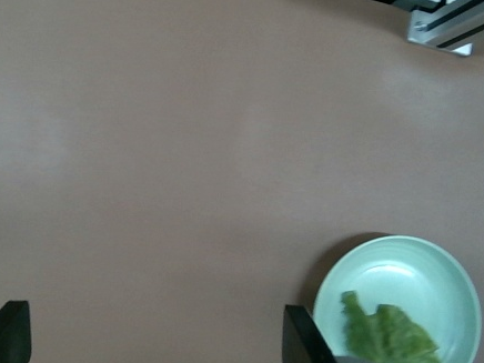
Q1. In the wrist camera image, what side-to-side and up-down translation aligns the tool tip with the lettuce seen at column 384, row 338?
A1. 23.6 centimeters to the right, then 16.4 centimeters down

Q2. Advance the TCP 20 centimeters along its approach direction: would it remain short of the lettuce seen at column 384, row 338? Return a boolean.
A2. true

